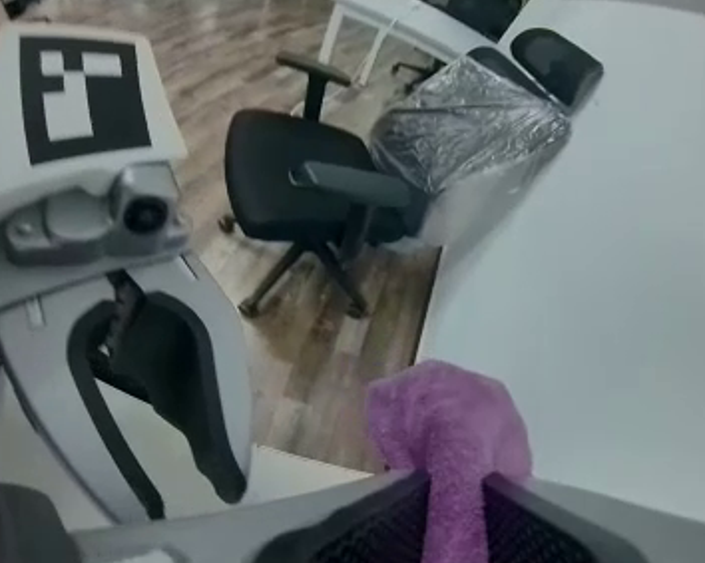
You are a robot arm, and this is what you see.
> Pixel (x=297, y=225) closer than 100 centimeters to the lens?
yep
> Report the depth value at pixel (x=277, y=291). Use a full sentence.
The range from the camera to pixel (x=277, y=291) is 103.8 centimeters.
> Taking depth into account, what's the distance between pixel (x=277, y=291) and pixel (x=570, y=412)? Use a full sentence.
Pixel (x=277, y=291) and pixel (x=570, y=412) are 92.2 centimeters apart.
